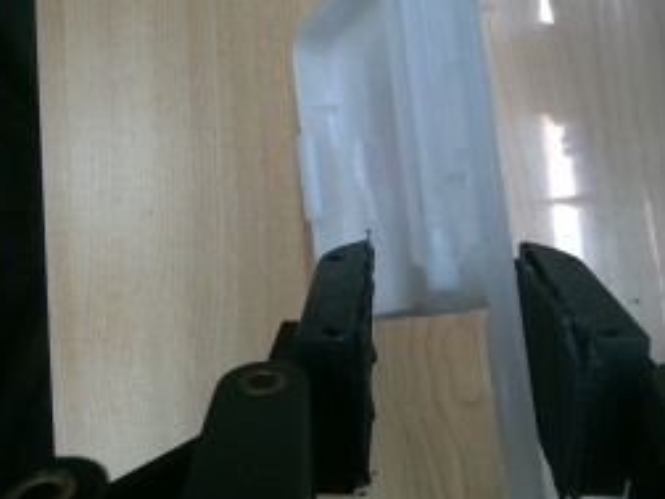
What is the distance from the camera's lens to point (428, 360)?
0.558 ft

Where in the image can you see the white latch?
(397, 135)

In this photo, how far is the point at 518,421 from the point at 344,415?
0.026 metres

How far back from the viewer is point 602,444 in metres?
0.072

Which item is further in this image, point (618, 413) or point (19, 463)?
point (19, 463)

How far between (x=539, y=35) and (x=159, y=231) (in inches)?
5.32

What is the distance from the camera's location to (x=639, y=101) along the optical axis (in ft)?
0.547

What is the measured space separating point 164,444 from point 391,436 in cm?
7.0

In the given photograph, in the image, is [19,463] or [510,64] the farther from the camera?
[19,463]

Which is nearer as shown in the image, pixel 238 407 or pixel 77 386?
pixel 238 407

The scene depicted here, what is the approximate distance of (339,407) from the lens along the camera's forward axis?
0.257ft

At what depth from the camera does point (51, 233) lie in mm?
196

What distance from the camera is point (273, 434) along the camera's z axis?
0.207 ft

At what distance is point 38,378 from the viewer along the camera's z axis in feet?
0.887

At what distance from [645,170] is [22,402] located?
269 millimetres

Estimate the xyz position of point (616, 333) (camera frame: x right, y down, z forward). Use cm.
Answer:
(3.7, 1.1, 7.1)

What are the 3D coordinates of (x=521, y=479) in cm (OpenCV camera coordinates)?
(2.7, 3.2, 7.8)

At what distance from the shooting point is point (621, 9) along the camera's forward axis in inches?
6.71
